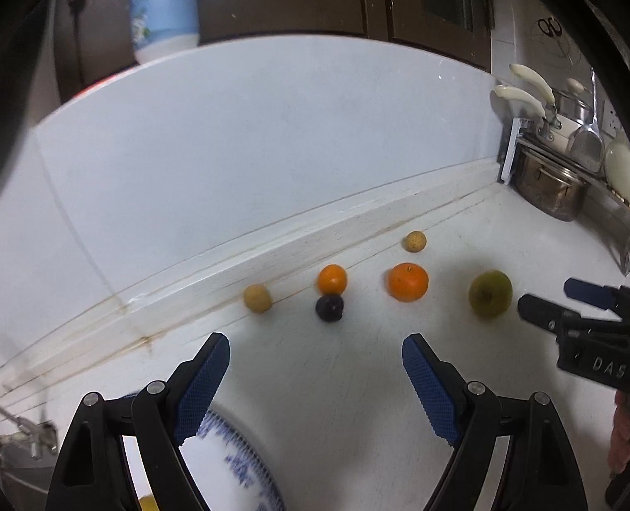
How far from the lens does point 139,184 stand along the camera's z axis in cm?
16.6

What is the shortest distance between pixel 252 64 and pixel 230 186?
0.363 ft

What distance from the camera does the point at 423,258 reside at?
0.965 feet

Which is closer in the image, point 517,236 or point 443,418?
point 443,418

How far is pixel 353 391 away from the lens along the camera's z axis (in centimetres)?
18.3

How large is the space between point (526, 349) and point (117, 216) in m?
0.403

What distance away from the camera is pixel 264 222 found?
0.254 m

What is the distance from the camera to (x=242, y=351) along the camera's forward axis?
218 mm

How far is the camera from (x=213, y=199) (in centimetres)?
21.1

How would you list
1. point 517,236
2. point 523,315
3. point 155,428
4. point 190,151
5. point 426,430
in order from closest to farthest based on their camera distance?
point 155,428 → point 523,315 → point 426,430 → point 190,151 → point 517,236

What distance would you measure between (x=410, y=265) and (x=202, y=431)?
241 millimetres

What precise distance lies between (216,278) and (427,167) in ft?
1.053

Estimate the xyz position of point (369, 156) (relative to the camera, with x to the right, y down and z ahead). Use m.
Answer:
(0.062, -0.115, 0.274)

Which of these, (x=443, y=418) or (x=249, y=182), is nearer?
(x=443, y=418)

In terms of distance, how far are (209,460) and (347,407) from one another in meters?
0.117

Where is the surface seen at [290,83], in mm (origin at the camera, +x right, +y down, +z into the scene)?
(-21, -149, 185)

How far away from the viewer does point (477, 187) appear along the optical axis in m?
0.423

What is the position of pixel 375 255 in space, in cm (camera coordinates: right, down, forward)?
(7.3, 0.0, 30.4)

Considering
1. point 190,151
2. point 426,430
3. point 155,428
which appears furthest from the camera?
point 190,151

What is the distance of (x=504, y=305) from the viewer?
194 mm

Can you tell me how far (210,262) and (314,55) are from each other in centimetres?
22.1

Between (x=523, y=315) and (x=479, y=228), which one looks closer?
(x=523, y=315)

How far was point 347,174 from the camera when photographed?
10.78 inches
